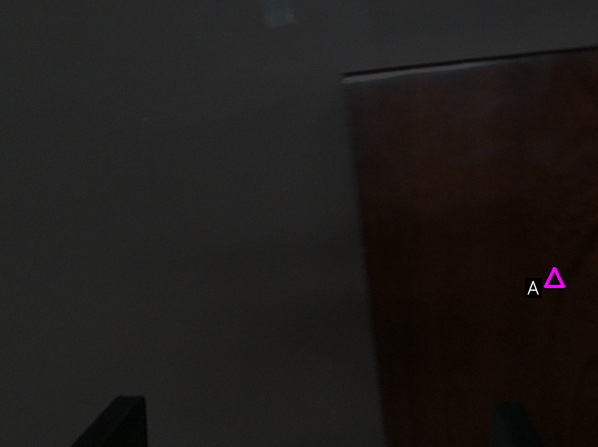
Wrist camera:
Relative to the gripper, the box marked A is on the right.
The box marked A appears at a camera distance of 38.1 centimeters.
